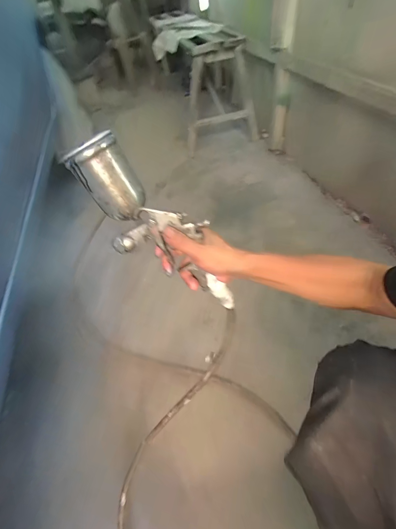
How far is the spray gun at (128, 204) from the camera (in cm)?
40.5
